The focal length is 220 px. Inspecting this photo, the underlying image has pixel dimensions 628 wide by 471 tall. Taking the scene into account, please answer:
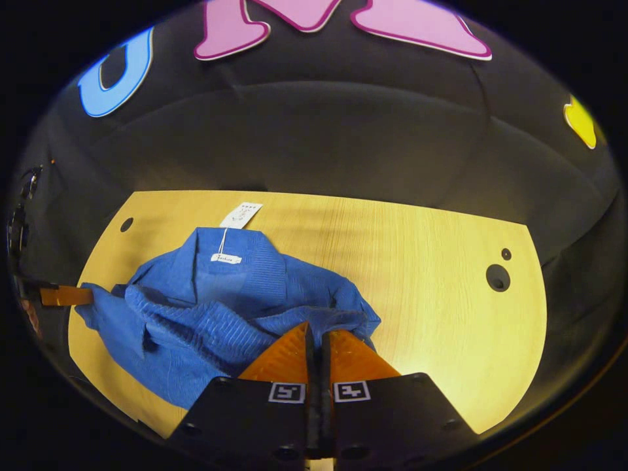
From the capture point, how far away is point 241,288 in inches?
11.27

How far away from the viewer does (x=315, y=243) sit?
33.8cm

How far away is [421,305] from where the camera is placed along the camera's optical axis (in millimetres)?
253

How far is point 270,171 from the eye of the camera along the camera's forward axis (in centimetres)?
37.3

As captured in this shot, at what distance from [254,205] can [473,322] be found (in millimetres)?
455

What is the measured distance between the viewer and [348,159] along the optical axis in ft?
1.02

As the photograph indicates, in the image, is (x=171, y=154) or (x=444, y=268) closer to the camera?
(x=444, y=268)

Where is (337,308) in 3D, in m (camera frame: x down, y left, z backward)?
(0.102, -0.029, -0.247)

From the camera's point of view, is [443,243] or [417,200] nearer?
[443,243]

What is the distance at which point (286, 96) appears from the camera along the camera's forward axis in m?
0.22

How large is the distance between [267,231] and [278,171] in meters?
0.13

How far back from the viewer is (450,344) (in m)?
0.20

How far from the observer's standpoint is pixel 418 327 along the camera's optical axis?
231 mm

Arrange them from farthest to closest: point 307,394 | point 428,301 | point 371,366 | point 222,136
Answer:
point 222,136
point 428,301
point 371,366
point 307,394

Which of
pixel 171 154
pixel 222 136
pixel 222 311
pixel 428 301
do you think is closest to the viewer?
pixel 222 311

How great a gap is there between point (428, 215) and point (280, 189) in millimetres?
296

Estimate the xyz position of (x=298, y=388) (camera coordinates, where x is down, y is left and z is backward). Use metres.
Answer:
(0.066, 0.006, -0.060)

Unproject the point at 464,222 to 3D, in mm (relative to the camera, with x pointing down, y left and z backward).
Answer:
(-31, -293, -336)

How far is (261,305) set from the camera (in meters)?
0.27

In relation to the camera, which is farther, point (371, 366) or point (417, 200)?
point (417, 200)

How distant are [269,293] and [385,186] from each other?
27.6 cm

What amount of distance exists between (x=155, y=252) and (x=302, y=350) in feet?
1.40

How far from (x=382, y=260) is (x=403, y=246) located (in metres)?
0.05
